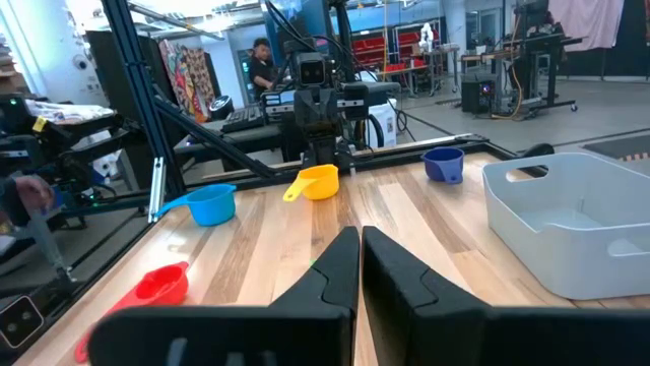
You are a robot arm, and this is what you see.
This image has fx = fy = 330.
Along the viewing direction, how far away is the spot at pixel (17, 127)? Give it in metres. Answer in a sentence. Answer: Measured from the camera, the spot at pixel (17, 127) is 0.697 m away.
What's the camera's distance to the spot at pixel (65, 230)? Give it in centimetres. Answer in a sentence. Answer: From the viewpoint of this photo, the spot at pixel (65, 230) is 304.5 cm away.
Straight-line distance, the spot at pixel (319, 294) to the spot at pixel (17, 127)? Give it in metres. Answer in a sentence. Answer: The estimated distance from the spot at pixel (17, 127) to the spot at pixel (319, 294) is 0.932 m.
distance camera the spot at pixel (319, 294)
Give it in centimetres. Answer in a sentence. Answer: The camera sees the spot at pixel (319, 294) at a depth of 6.3 cm.
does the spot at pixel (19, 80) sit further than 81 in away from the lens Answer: yep
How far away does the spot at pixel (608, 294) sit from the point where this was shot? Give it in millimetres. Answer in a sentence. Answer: The spot at pixel (608, 294) is at a depth of 302 mm.
